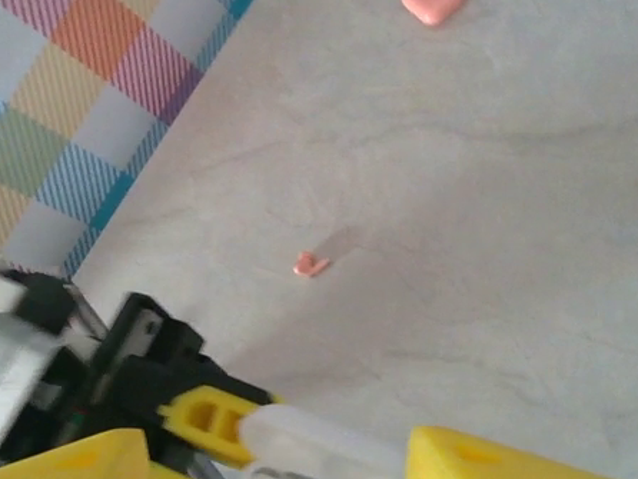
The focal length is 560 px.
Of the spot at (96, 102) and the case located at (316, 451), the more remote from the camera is the spot at (96, 102).
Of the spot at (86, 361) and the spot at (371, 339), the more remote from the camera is the spot at (371, 339).
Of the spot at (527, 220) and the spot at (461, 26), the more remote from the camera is the spot at (461, 26).
